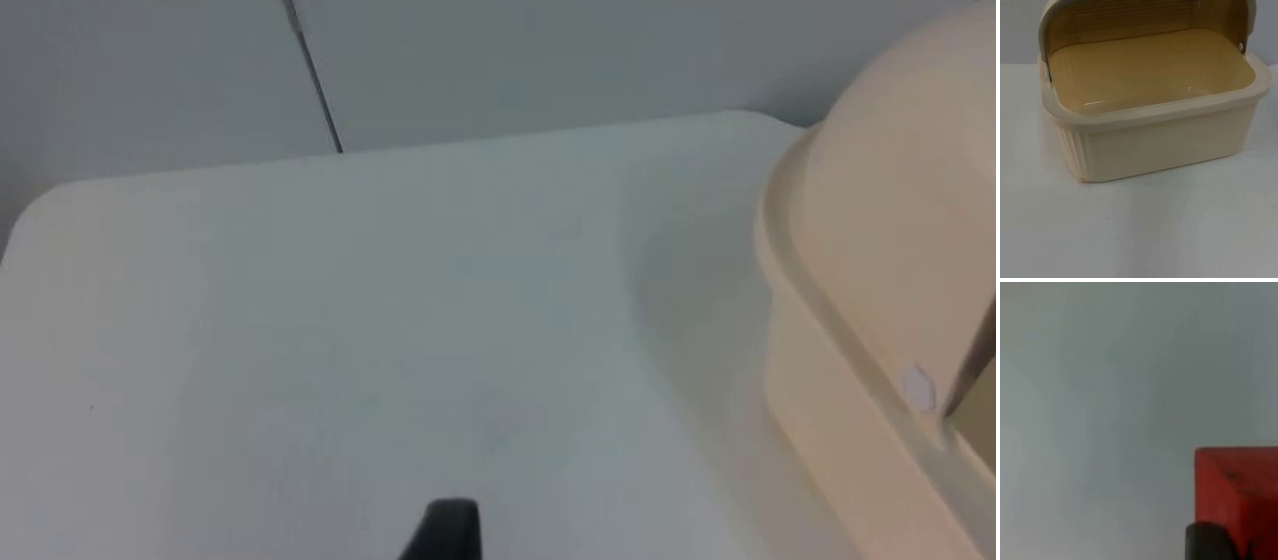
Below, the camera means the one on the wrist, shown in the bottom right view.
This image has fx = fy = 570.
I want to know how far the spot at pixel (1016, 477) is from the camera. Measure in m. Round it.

0.25 metres

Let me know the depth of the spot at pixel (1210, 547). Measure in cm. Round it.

10 centimetres

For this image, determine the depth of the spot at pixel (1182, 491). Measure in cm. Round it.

26 centimetres

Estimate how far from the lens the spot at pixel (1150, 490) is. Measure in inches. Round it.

10 inches

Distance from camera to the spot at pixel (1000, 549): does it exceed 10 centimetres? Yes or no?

Yes

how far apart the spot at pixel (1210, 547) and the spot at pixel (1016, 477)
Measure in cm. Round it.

16 centimetres

